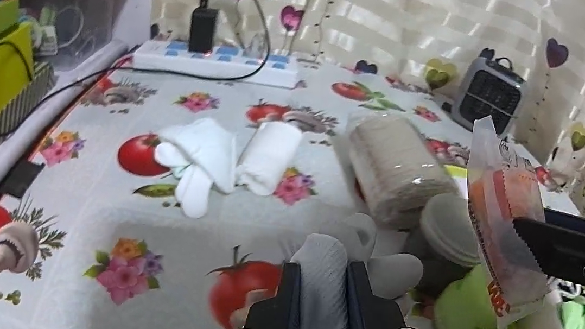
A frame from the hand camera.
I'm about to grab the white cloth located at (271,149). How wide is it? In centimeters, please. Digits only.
4.4

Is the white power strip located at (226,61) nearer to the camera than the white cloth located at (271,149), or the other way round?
white cloth

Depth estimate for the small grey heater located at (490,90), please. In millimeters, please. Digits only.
510

